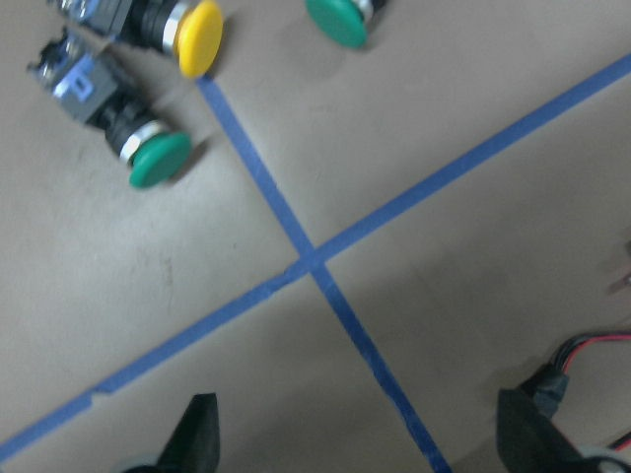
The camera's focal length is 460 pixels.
teleop here, will the green-capped button at (163, 155) fit between the pads at 2 centimeters open? No
Give me the depth of the green-capped button at (163, 155). Answer in a sentence. The green-capped button at (163, 155) appears at a camera distance of 22.8 centimeters.
Tell me the distance from the camera to the yellow-capped button at (200, 30). Answer in a sentence. From where the picture was taken, the yellow-capped button at (200, 30) is about 22.5 centimeters away.
